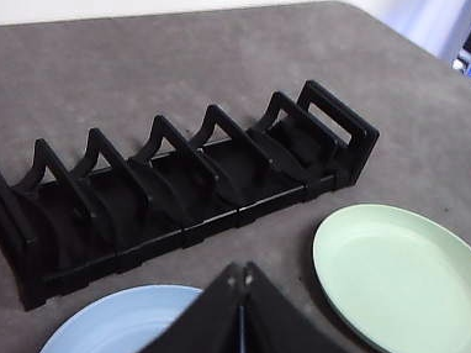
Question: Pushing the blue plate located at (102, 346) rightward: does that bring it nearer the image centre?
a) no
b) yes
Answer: b

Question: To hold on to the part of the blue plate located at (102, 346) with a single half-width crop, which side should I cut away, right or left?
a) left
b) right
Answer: b

